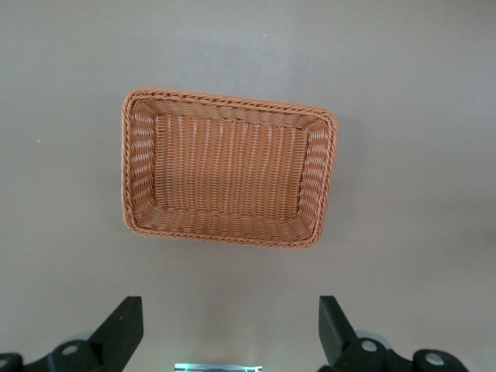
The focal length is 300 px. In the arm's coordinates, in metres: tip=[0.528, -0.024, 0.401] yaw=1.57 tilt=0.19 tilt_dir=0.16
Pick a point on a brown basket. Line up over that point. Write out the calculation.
Brown basket: at (221, 168)
Spot straight below the gripper: (237, 164)
Error right in the picture ≈ -0.030 m
Error up in the picture ≈ -0.006 m
Picture right, in the arm's axes = (cos(yaw), sin(yaw)) = (cos(1.57), sin(1.57)) = (0.001, 1.000)
Picture up, in the arm's axes = (-sin(yaw), cos(yaw)) = (-1.000, 0.001)
Move = error right * picture right + error up * picture up = -0.030 * (0.001, 1.000) + (-0.006) * (-1.000, 0.001) = (0.006, -0.030) m
Target = tip + move = (0.528, -0.024) + (0.006, -0.030) = (0.534, -0.054) m
Distance to move = sqrt(0.006^2 + (-0.030)^2) = 0.031 m
Lined up before moving (within 0.02 m)? 0.031 >= 0.02, so no
